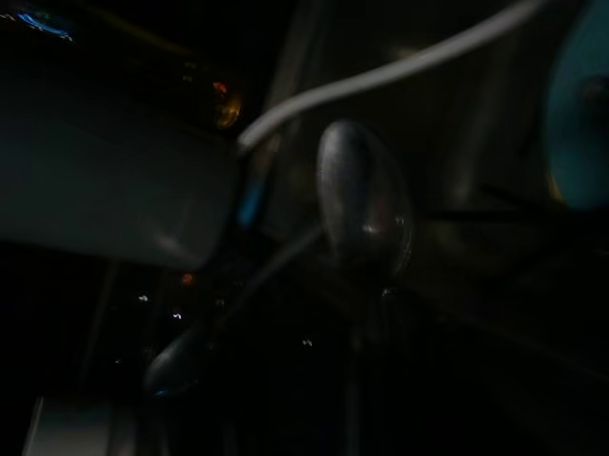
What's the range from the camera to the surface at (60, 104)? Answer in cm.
approx. 22.6 centimeters
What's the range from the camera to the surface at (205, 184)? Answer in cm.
approx. 27.0 centimeters
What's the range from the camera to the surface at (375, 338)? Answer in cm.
approx. 7.9 centimeters
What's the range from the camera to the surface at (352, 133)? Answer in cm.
approx. 11.9 centimeters
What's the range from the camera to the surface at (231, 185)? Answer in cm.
approx. 28.3 centimeters
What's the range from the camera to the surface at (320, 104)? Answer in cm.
approx. 27.8 centimeters
